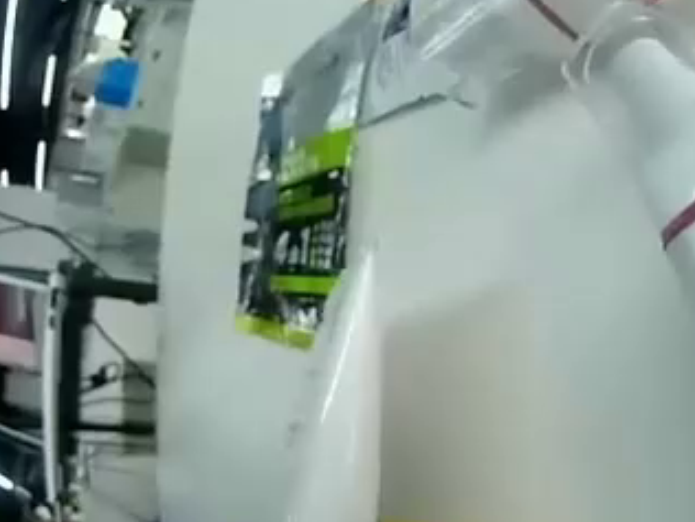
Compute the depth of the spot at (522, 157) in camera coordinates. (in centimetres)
11.6
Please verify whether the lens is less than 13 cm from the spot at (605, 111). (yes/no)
yes
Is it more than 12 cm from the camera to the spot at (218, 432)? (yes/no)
yes
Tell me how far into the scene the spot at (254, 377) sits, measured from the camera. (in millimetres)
242
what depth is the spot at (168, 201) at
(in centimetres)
59.7
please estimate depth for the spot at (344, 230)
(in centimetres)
18.5
